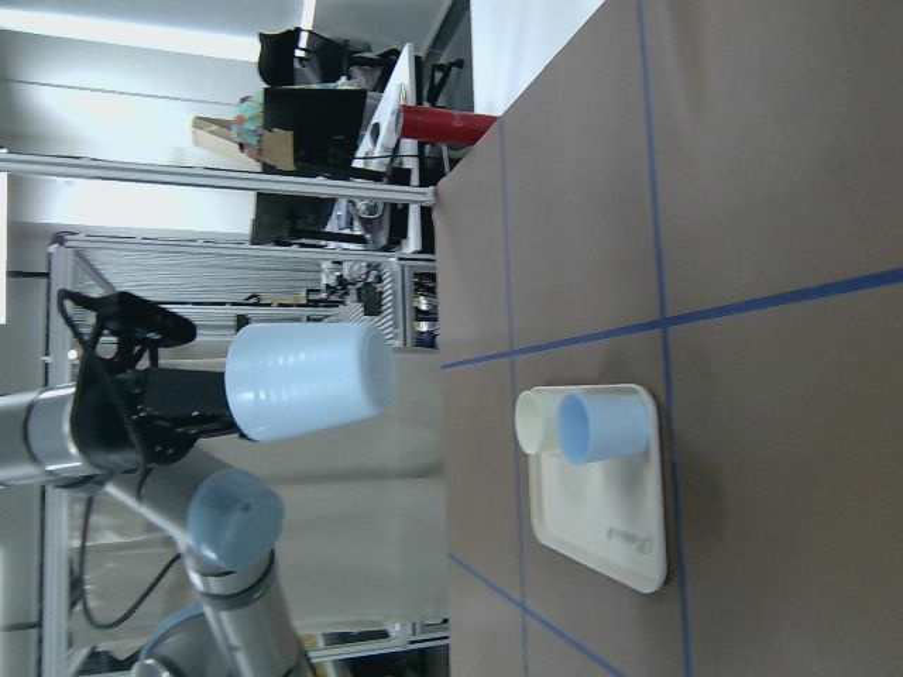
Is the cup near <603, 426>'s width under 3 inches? nope
